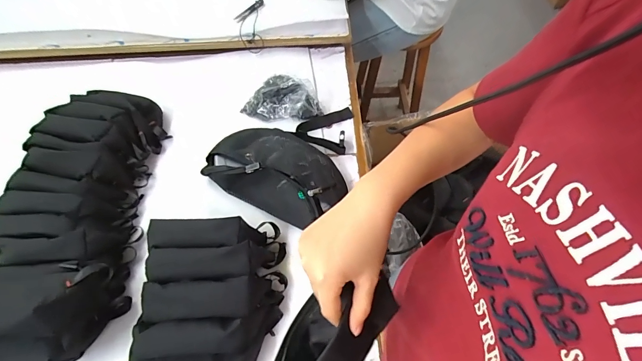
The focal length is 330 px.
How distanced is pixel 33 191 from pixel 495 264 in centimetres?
67.3

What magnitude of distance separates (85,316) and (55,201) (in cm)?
19.8

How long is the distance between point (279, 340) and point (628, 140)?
469 mm

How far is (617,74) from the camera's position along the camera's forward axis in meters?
0.199

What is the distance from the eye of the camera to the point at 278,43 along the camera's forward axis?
78.7cm

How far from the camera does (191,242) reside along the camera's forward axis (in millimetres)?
500

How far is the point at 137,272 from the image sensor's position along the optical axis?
55.7cm

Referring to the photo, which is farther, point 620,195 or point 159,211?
point 159,211

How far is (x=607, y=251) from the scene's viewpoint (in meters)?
0.171

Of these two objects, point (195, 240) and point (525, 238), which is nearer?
point (525, 238)

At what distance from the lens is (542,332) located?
0.183m

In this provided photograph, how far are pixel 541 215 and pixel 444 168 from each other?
0.167 m

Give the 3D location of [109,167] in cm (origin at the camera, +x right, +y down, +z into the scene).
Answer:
(-37.4, -2.4, 58.6)

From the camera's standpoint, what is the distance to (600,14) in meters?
0.221

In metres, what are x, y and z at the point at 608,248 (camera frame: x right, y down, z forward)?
(0.149, 0.035, 0.171)

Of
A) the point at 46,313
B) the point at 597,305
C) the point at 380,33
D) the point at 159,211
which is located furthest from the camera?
the point at 380,33

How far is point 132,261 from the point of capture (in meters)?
0.567

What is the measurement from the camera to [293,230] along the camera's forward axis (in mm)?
569

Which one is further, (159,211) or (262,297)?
(159,211)

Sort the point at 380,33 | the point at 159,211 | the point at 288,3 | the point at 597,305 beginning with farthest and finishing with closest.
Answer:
the point at 380,33 → the point at 288,3 → the point at 159,211 → the point at 597,305

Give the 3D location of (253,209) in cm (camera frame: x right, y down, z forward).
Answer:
(-12.1, 5.1, 59.2)

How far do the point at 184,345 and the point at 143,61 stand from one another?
674mm

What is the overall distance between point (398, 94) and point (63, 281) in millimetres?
1399
